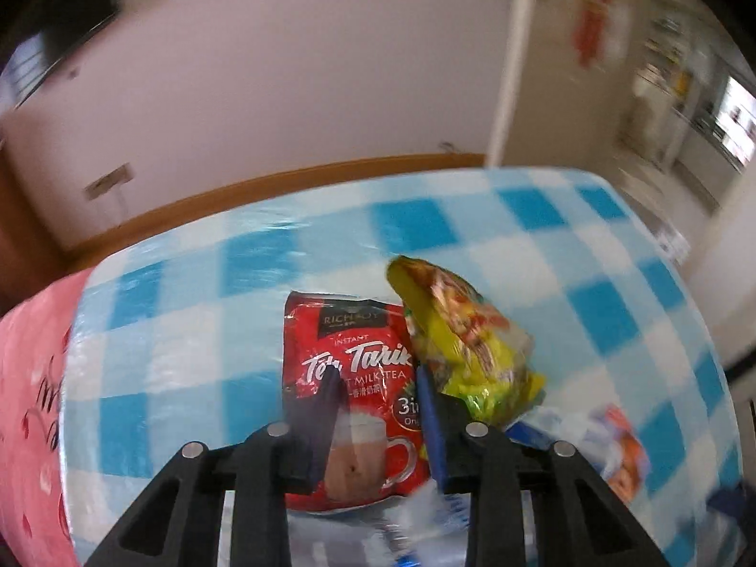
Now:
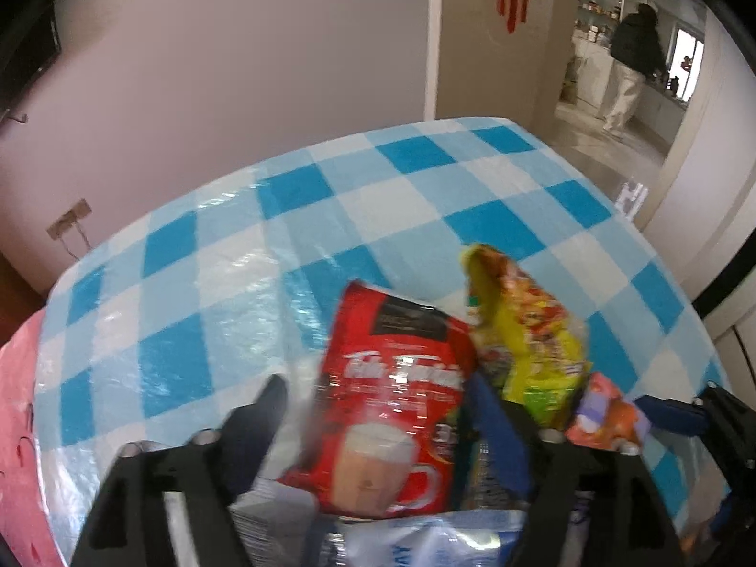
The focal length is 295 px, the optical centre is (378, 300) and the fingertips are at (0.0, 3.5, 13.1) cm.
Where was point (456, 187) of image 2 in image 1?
[571, 255]
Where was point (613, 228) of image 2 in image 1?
[686, 315]
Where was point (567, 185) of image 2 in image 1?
[652, 262]
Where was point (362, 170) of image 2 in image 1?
[486, 218]
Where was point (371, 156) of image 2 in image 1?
[491, 202]
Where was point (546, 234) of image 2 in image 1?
[639, 315]
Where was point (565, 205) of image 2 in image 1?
[651, 285]
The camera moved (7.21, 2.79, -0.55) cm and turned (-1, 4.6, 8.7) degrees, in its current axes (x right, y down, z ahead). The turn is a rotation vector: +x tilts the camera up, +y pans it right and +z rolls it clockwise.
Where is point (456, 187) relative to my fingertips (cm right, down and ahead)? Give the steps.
Match in image 1: (571, 255)
Lens distortion: too large to triangulate
Depth ≈ 21.8 cm
Right of the camera ≈ 6.2 cm
Down from the camera ≈ -9.1 cm
Offset = (right, down, depth) − fingertips = (6.2, -9.1, 21.8) − (0.0, 3.5, 13.1) = (6.2, -12.6, 8.7) cm
Between the fingers? no
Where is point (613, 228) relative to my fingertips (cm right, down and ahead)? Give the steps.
Match in image 1: (686, 315)
Lens distortion: too large to triangulate
Depth ≈ 19.9 cm
Right of the camera ≈ 21.5 cm
Down from the camera ≈ -6.6 cm
Offset = (right, down, depth) − fingertips = (21.5, -6.6, 19.9) − (0.0, 3.5, 13.1) = (21.5, -10.1, 6.8) cm
Between the fingers? no
